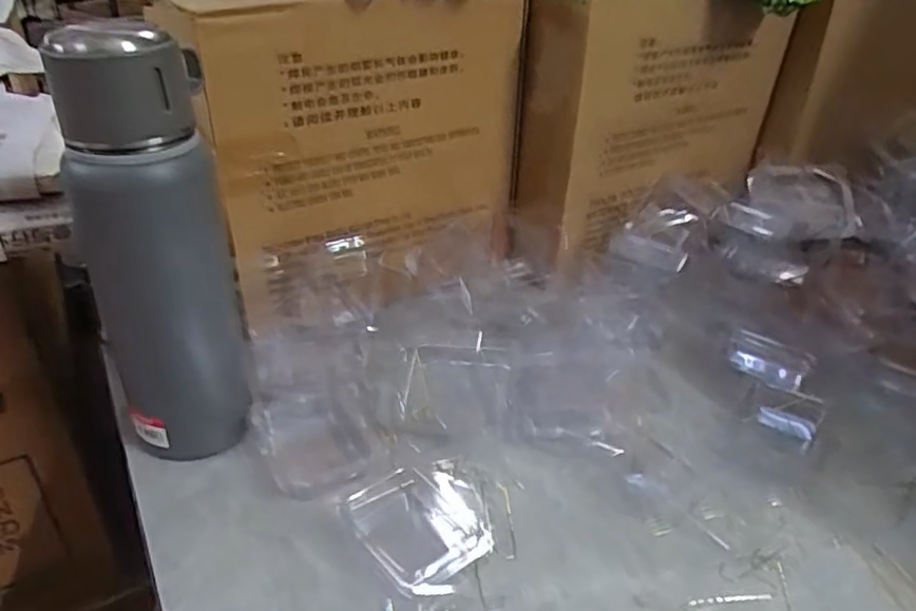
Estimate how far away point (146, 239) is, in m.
0.39
